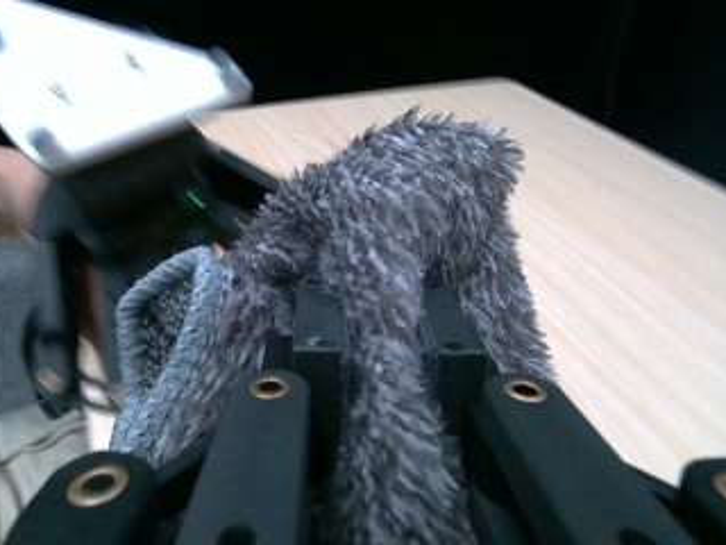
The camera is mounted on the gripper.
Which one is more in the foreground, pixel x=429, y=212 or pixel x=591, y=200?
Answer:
Pixel x=429, y=212
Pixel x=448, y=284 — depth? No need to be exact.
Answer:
10cm
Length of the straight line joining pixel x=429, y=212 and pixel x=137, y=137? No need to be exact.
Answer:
10cm
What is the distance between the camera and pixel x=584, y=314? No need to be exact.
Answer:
35cm
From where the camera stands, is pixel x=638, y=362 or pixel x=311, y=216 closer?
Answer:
Pixel x=311, y=216
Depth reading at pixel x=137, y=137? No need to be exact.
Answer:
15cm
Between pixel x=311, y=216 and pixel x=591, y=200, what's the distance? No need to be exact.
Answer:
45cm
